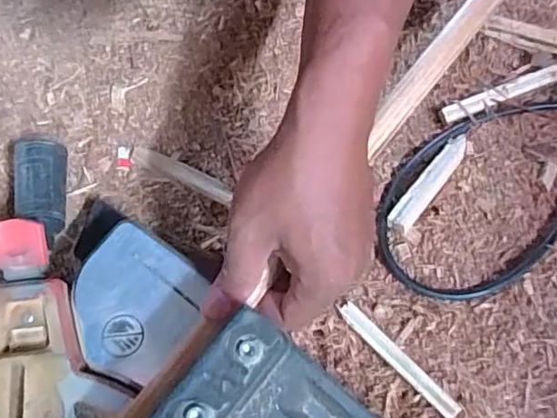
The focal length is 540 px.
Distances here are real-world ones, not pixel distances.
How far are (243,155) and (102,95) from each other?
0.14m

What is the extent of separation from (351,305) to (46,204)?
0.24m

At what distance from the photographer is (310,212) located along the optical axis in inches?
11.53

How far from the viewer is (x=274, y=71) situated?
1.587ft

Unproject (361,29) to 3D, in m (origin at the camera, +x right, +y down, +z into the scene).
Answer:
(0.044, -0.096, 0.288)

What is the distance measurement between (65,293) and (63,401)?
0.07 meters

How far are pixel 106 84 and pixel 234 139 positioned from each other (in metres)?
0.13

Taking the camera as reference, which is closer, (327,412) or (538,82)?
(327,412)

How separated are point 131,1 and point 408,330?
1.248 feet

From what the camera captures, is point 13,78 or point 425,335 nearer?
point 425,335

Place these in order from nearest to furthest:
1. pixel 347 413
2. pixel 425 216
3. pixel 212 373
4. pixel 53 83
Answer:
pixel 212 373, pixel 347 413, pixel 425 216, pixel 53 83

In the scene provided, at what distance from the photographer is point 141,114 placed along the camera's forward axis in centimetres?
47.7

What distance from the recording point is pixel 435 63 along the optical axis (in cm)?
39.2

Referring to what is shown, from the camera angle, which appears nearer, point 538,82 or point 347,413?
point 347,413

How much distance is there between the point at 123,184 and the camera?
0.46 metres

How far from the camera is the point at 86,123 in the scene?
0.47 meters

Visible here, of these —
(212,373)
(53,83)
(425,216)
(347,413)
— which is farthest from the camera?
(53,83)

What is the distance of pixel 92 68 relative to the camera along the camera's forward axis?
484 millimetres

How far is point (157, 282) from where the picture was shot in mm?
358

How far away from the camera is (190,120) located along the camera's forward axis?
47.4 centimetres

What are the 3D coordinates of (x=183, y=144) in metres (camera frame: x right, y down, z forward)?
(-0.082, -0.056, 0.468)

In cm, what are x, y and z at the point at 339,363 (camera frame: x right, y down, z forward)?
(4.6, 11.6, 40.1)

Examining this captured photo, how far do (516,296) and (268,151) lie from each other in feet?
0.80
